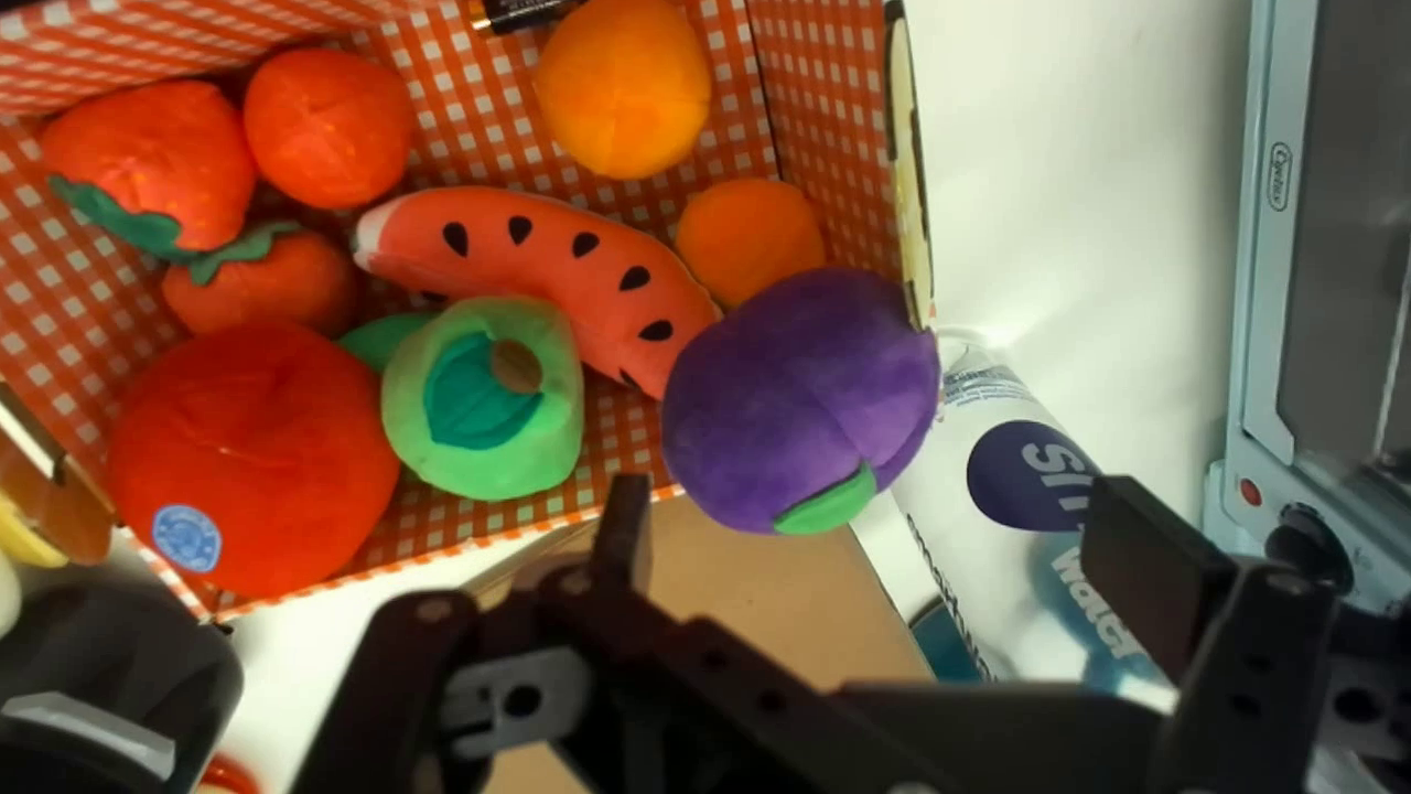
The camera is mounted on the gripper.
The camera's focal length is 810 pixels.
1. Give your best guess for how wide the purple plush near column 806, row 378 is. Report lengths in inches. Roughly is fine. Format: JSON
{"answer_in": 3}
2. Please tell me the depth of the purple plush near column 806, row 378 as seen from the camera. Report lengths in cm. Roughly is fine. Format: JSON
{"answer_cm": 21}
